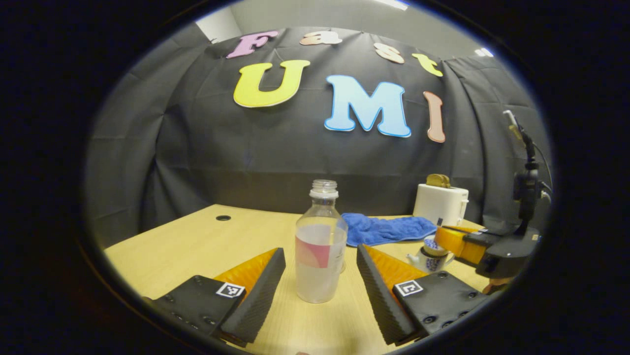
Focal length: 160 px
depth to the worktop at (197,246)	28.2 centimeters.
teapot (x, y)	(432,250)
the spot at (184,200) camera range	57.6 centimeters.
